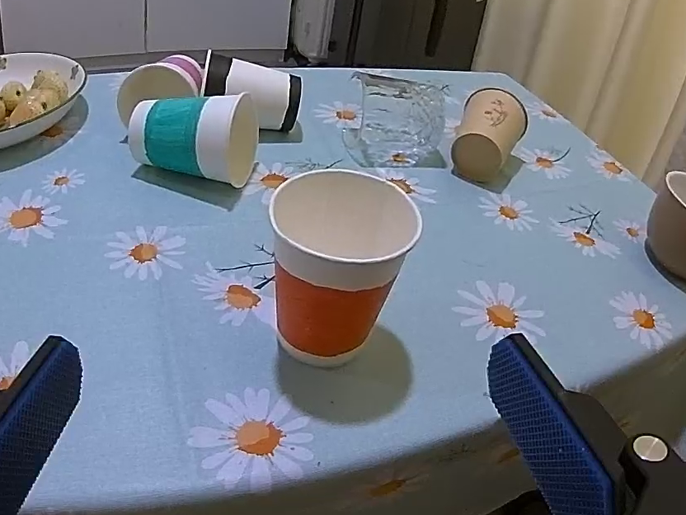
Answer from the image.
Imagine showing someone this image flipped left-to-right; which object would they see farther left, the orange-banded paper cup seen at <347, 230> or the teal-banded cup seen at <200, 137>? the orange-banded paper cup
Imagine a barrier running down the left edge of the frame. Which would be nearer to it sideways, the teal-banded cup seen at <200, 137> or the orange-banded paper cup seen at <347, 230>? the teal-banded cup
